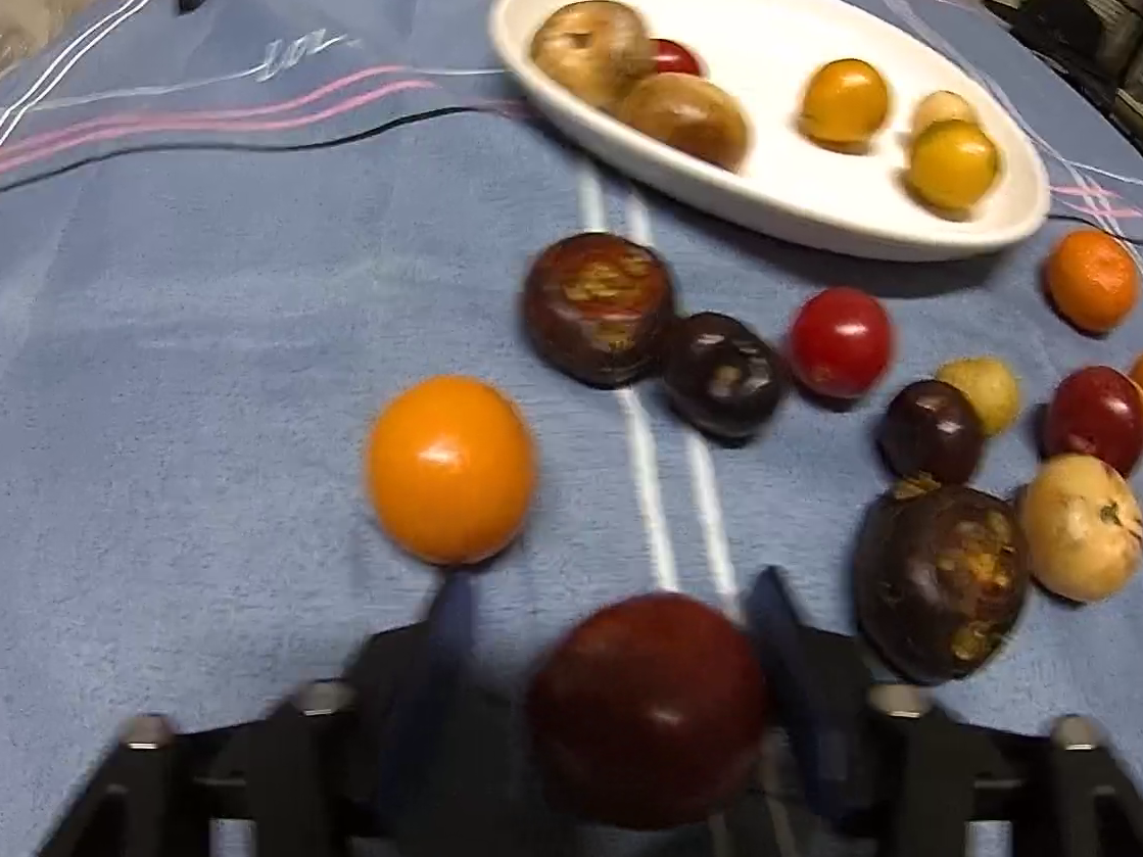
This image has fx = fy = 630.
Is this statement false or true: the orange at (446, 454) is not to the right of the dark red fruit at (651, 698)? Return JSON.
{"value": "true"}

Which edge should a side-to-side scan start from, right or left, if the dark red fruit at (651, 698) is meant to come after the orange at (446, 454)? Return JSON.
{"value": "left"}

